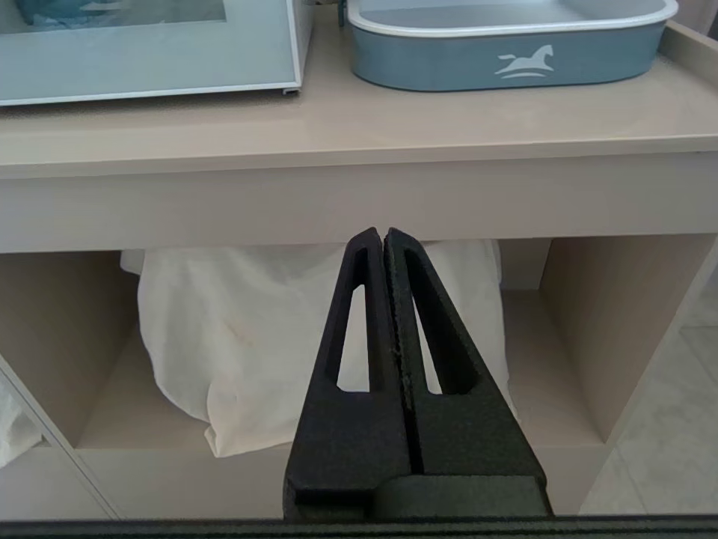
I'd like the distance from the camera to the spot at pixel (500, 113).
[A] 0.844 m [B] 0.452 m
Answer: [B] 0.452 m
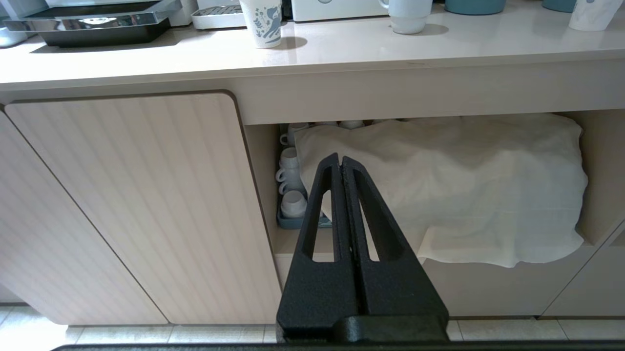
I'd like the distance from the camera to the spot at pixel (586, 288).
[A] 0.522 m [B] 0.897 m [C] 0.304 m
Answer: [B] 0.897 m
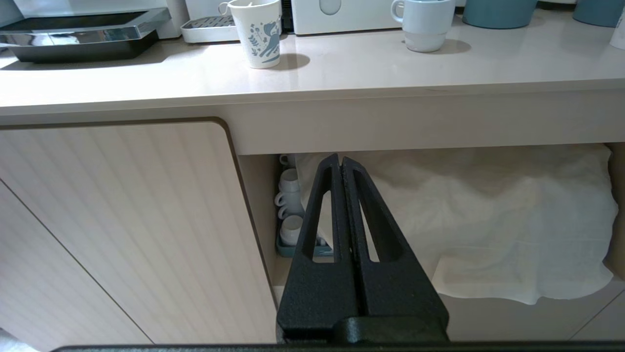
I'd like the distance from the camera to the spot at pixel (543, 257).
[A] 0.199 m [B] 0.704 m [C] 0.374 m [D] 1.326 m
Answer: [B] 0.704 m
